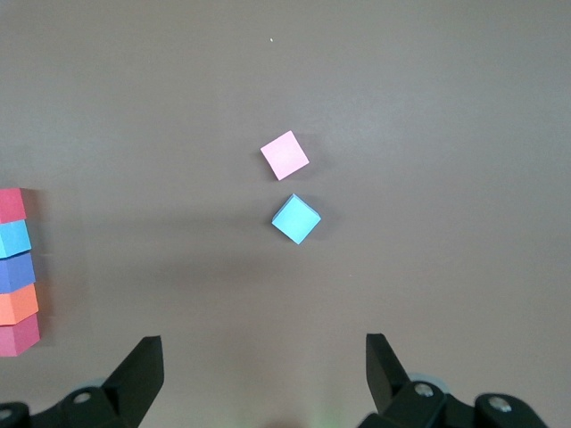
Where do I need to move, side to side and up and down, to be pointing at the pink block located at x=284, y=155?
0.9 centimeters to the right and 11.0 centimeters up to line up with the pink block located at x=284, y=155.
How far are the fingers' ends from the blue block located at x=296, y=218?
approx 42.9 centimeters
What's the approach distance from the fingertips to the pink block located at x=284, y=155?
The pink block located at x=284, y=155 is 42.4 centimeters ahead.
